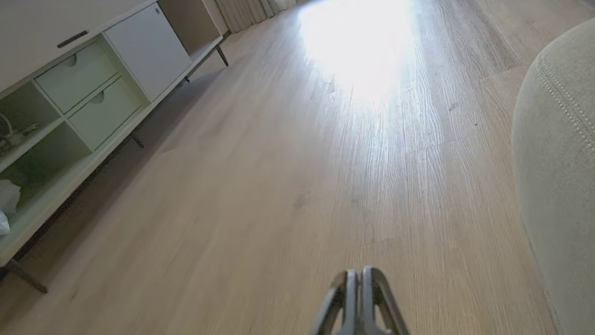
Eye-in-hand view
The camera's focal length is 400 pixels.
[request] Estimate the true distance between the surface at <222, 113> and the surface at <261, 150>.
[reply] 0.59 m
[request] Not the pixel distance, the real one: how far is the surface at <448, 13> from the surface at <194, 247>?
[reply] Approximately 1.38 m.
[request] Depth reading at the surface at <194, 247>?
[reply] The depth is 1.06 m.
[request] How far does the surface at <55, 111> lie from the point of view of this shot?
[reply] 1.42 m from the camera.
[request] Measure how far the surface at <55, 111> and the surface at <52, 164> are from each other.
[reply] Somewhere around 0.24 m.
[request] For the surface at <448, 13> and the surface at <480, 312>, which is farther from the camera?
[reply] The surface at <448, 13> is the farther one.
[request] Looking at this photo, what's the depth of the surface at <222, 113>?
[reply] It's 1.89 m away.
